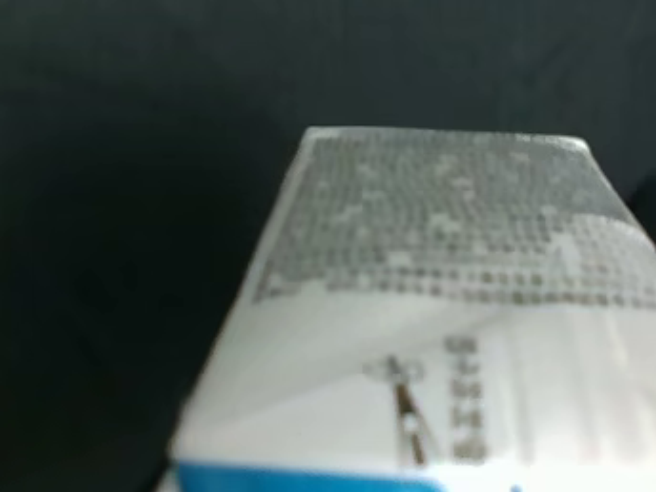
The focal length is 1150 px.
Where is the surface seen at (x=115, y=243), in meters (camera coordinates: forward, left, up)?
(0.347, 0.063, 0.001)

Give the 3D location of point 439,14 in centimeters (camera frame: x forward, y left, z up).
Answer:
(46.3, -4.5, 9.3)

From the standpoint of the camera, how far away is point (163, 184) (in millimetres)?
361

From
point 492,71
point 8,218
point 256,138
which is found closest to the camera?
point 8,218

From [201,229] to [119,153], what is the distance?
0.037 m

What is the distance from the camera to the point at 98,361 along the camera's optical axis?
1.115 feet

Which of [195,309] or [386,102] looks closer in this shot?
[195,309]

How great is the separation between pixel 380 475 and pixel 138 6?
1.019ft

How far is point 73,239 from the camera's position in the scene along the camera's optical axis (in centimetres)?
33.7

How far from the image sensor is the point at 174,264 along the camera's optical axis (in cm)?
36.1

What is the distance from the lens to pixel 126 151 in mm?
352

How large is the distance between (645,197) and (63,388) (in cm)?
31.5

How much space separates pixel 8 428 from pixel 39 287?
39 mm

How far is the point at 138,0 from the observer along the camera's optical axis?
0.359 m

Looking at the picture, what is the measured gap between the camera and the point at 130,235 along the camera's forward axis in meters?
0.351

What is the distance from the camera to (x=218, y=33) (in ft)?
1.247

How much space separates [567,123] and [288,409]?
46.9 cm

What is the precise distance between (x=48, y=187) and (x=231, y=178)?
0.067 metres

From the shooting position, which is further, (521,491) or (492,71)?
(492,71)

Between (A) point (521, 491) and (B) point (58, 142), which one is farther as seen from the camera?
(B) point (58, 142)

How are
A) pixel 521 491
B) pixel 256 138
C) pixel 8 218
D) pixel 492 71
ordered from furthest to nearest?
pixel 492 71 > pixel 256 138 > pixel 8 218 > pixel 521 491

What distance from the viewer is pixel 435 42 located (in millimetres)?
460

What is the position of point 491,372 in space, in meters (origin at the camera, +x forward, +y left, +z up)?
(0.075, -0.011, -0.008)
